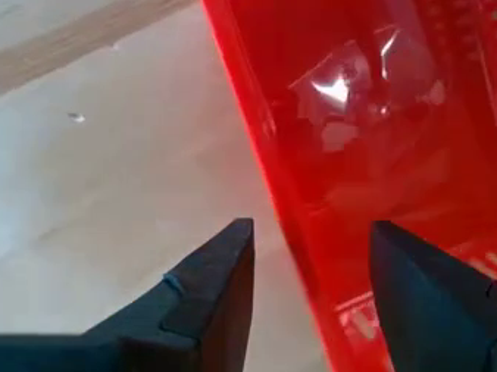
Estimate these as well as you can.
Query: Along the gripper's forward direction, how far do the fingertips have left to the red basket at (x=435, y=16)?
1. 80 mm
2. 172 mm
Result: 1
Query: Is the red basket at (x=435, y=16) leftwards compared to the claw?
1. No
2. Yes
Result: 1
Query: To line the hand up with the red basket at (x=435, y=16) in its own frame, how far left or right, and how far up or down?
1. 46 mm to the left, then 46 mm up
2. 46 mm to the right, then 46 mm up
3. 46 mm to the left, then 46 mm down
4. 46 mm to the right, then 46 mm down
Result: 2
